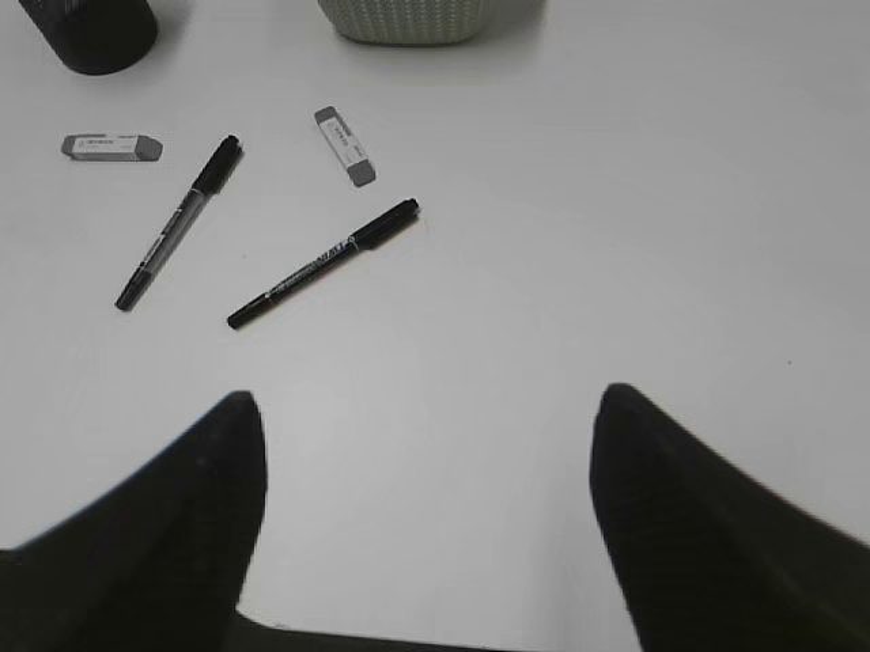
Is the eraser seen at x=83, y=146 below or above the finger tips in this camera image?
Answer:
above
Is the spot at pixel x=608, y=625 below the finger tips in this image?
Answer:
yes
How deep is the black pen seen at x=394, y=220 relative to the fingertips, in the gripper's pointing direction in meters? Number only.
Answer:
0.306
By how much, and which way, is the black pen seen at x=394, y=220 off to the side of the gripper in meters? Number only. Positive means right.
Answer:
-0.017
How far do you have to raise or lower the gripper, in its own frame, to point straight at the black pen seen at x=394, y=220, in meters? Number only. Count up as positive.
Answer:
-0.055
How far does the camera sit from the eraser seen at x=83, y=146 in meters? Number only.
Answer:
0.457
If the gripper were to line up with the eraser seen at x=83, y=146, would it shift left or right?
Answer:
left
